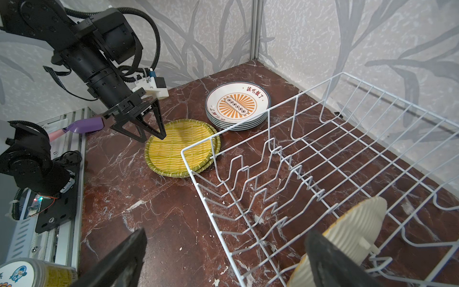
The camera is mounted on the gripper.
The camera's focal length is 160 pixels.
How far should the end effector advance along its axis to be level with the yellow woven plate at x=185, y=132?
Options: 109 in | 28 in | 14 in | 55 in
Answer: 14 in
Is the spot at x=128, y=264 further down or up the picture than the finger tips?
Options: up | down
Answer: down
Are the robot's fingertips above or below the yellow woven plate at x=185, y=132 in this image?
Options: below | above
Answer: below
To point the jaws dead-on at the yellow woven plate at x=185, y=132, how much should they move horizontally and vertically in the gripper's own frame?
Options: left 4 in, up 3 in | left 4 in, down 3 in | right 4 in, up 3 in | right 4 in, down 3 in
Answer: left 4 in, down 3 in
